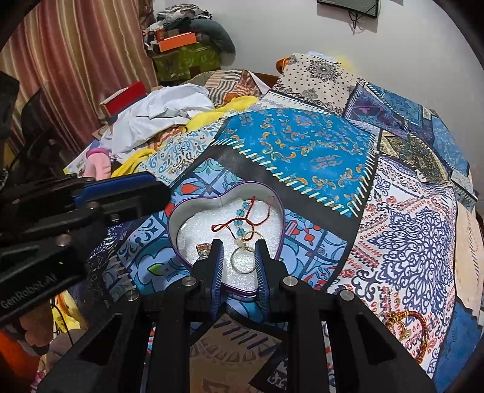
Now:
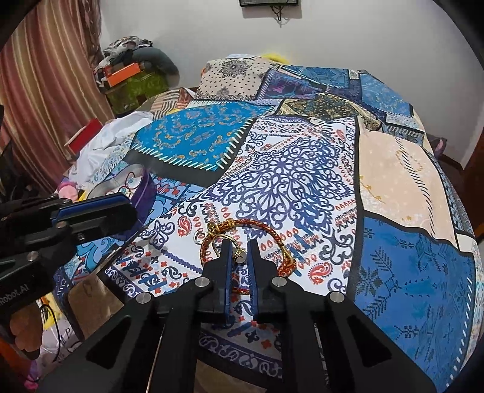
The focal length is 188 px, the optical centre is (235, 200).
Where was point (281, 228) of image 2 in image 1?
[425, 313]
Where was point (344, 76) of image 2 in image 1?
[418, 112]
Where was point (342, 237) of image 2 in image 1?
[446, 319]
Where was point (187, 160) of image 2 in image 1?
[312, 189]
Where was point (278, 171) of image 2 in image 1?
[428, 255]
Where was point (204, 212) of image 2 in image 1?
[381, 296]
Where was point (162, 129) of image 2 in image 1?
[270, 129]
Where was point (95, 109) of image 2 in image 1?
[138, 72]
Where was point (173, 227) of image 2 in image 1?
hidden
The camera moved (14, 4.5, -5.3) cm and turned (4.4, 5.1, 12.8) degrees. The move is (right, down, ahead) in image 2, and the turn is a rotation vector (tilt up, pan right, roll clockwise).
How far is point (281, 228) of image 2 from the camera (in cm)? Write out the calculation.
Match in image 1: (425, 313)
Lens distortion: too large to triangulate
Depth by eye ~ 13.1 cm
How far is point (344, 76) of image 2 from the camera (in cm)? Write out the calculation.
Match in image 1: (418, 112)
Lens distortion: too large to triangulate
Depth by eye ~ 51.7 cm
